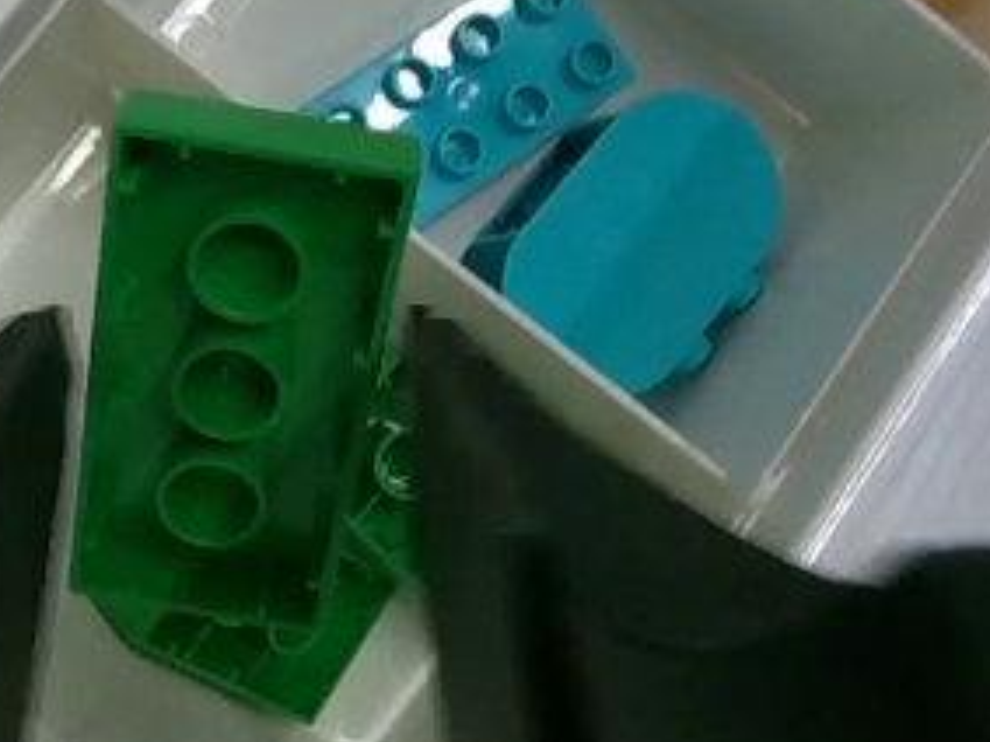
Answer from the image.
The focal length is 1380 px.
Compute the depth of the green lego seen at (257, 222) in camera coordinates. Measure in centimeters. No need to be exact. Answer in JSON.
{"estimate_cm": 15}

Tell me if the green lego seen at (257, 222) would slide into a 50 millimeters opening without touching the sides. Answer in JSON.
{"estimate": true}

